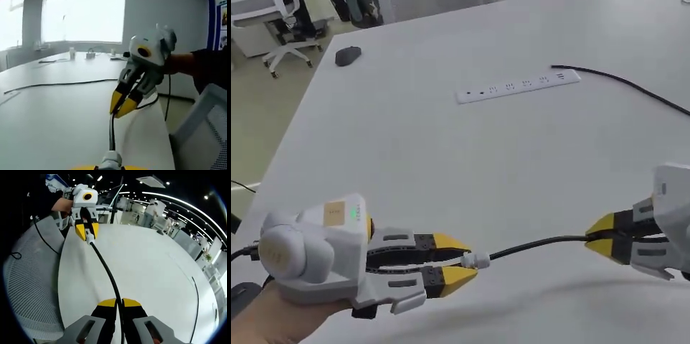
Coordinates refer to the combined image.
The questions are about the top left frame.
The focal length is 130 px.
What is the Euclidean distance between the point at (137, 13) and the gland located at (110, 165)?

about 2.504 m

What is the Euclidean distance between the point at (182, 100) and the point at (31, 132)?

about 2.669 m

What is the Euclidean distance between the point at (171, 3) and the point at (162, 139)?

about 2.480 m

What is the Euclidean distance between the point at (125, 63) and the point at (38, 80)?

about 0.802 m

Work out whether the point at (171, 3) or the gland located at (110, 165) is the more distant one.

the point at (171, 3)

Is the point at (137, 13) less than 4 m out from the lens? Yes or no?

yes

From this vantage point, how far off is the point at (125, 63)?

about 1.245 m

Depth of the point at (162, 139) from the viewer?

about 0.289 m

